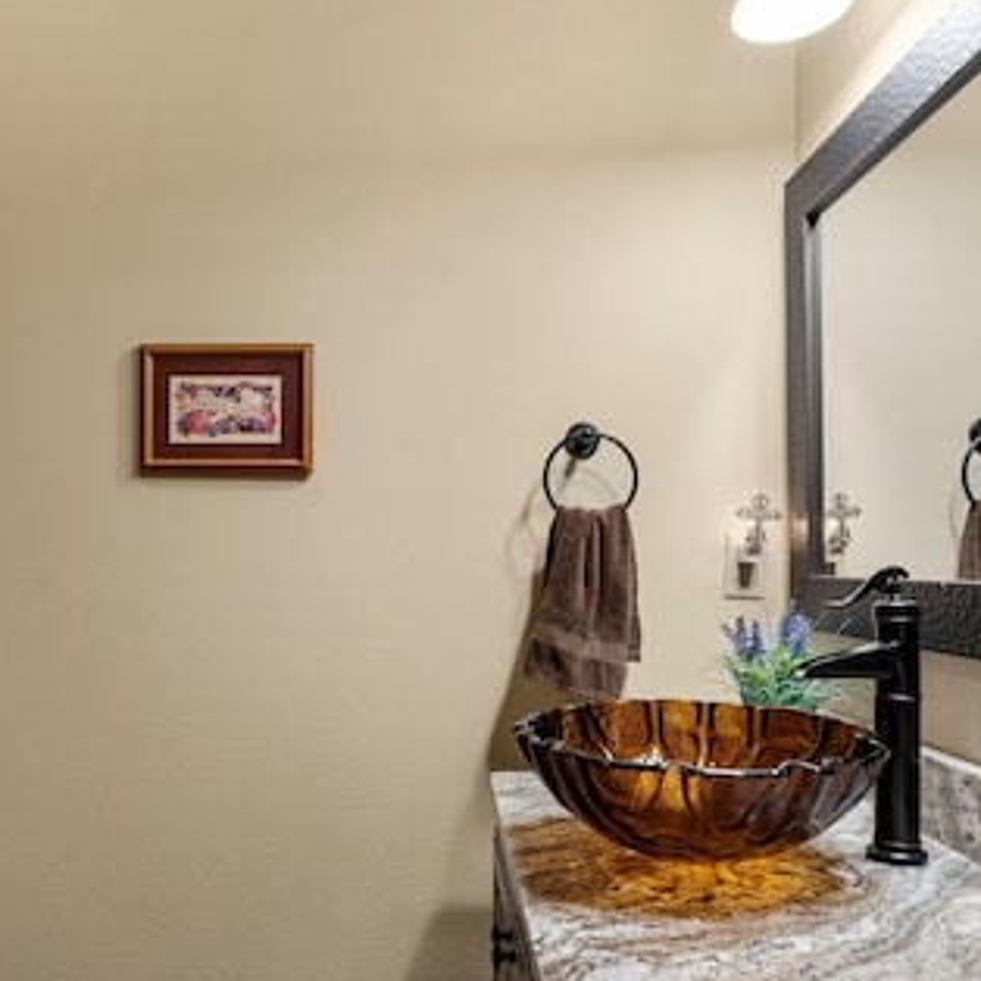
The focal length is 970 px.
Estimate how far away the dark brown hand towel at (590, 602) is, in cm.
171.3
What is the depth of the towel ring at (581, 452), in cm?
179.7
